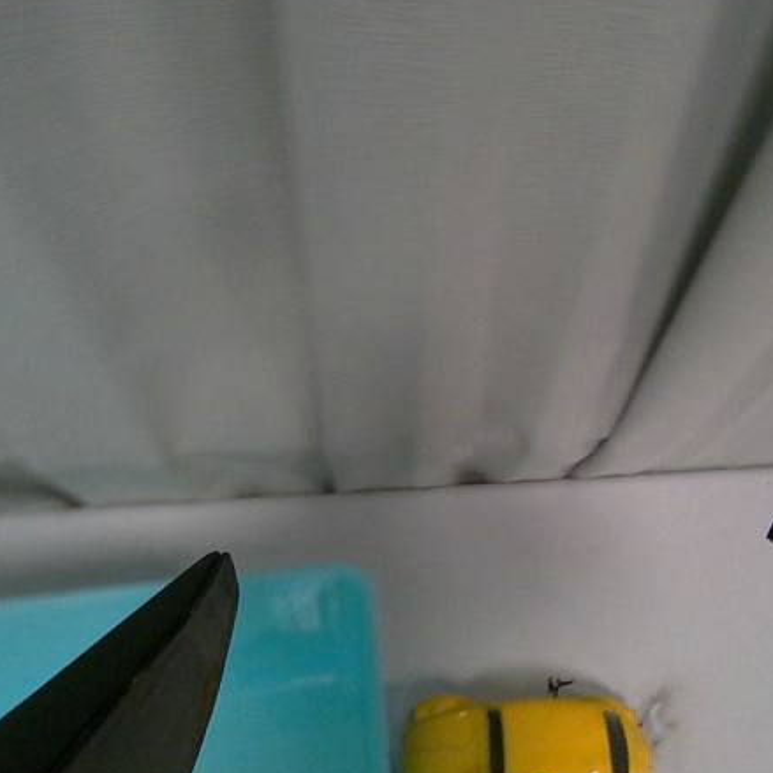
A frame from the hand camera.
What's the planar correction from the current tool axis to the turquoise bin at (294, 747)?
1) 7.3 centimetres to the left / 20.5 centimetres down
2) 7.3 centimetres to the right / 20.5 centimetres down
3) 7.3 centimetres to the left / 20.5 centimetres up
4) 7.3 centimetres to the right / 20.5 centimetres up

1)

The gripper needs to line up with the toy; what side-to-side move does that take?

1.9 centimetres to the right.

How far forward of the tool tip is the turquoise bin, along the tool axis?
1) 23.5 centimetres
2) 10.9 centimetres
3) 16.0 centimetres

2)

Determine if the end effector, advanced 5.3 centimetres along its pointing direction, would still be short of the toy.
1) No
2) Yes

2)

